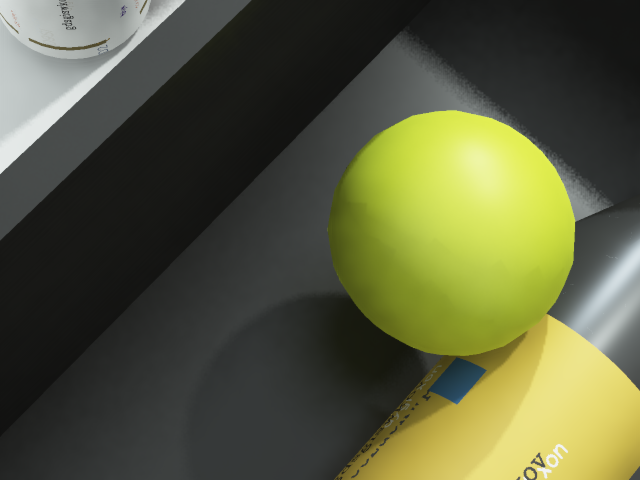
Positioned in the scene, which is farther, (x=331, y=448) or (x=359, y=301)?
(x=331, y=448)

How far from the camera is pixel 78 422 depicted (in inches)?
17.96

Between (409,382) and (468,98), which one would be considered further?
(468,98)

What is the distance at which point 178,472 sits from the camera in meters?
0.454

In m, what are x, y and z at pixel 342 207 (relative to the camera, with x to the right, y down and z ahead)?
(0.007, -0.010, 0.385)

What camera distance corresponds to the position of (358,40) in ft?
1.512

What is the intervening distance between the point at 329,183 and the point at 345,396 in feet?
0.281

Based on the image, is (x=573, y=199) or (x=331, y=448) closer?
(x=331, y=448)

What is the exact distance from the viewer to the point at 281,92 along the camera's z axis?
0.423 m

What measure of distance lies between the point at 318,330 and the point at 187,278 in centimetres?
5.5

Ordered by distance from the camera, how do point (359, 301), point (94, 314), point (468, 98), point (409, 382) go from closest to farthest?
point (359, 301)
point (94, 314)
point (409, 382)
point (468, 98)

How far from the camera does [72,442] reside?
1.490ft

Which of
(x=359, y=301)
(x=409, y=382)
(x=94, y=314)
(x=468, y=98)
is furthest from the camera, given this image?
(x=468, y=98)

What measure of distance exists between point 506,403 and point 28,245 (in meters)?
0.164

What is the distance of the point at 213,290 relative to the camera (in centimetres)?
47.5

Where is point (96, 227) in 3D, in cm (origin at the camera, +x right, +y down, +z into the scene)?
(-6.6, -0.4, 36.1)

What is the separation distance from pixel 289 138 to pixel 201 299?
7.3 cm

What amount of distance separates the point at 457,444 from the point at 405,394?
77mm

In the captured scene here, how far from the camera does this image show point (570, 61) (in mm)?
515

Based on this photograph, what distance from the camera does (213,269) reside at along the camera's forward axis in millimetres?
477

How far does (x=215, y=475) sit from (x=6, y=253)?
0.558ft

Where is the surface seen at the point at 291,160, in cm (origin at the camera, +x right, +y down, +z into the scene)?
(-1.1, -3.2, 49.2)

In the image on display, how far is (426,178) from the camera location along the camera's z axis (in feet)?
1.201
